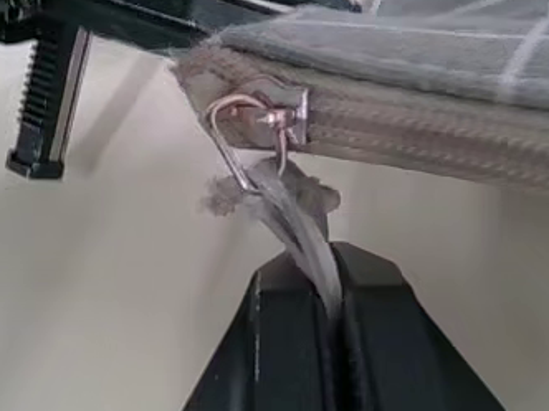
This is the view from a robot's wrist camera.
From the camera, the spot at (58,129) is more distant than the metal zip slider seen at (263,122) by 3.2 inches.
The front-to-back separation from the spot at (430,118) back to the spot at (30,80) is 3.3 inches.
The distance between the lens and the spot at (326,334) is 2.7 inches.
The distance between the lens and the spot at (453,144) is 3.1 inches.
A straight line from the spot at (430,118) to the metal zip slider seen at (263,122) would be 0.9 inches long.
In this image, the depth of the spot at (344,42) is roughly 3.3 inches.
